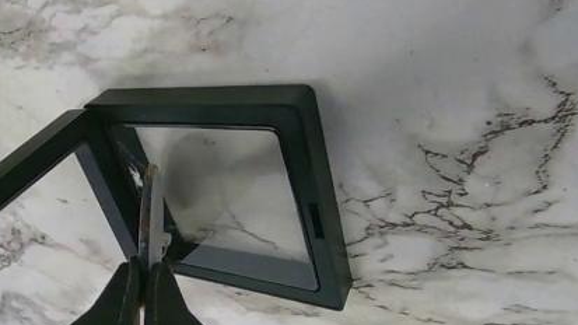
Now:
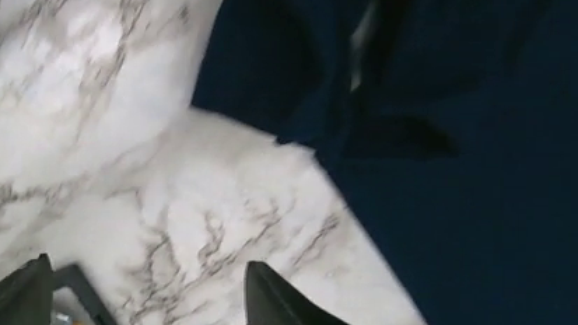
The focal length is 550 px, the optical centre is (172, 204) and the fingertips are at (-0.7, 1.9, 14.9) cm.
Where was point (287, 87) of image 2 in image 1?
out of view
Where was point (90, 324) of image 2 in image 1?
[291, 209]
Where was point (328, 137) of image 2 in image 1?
out of view
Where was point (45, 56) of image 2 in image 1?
out of view
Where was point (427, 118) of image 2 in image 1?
out of view
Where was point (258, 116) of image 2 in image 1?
out of view
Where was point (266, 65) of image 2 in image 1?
out of view
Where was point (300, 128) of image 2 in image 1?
out of view
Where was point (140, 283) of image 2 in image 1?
[432, 178]
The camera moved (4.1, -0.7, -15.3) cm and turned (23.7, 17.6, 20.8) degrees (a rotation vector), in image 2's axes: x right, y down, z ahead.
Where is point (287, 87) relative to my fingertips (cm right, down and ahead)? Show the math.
Same point in image 1: out of view, so can't triangulate
Depth by eye ≈ 22.3 cm
Right of the camera = (x − centre x) × depth ÷ focal length = (287 − 172) × 22.3 ÷ 550 = 4.7 cm
Down from the camera = (y − centre y) × depth ÷ focal length = (87 − 204) × 22.3 ÷ 550 = -4.7 cm
Offset = (right, down, depth) − fingertips = (4.7, -4.7, 22.3) − (-0.7, 1.9, 14.9) = (5.4, -6.6, 7.4) cm
Between the fingers? no
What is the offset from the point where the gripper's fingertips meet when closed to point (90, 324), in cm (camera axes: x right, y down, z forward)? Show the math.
Same point in image 1: (291, 209)
Lens distortion: small
With the camera's turn undone = (291, 209) rotated by (-23.7, -17.6, -20.8) degrees = (161, 430)
Parallax in y = 430 − 324 = 106 px
Pixels from centre = 430 − 204 = 226 px
Depth = (focal length × move down − pixels from centre × move ahead) ÷ parallax = (550 × (-0.7) − 226 × (-15.3)) ÷ 106 = (-385 − (-3457.8)) ÷ 106 = 3072.8 ÷ 106 = 29.0 cm
Right of the camera = (x − centre x) × depth ÷ focal length = (90 − 172) × 29.0 ÷ 550 = -4.3 cm
Down from the camera = (y − centre y) × depth ÷ focal length = (324 − 204) × 29.0 ÷ 550 = 6.3 cm
Offset = (right, down, depth) − fingertips = (-4.3, 6.3, 29.0) − (-0.7, 1.9, 14.9) = (-3.6, 4.4, 14.1) cm
Between the fingers? no
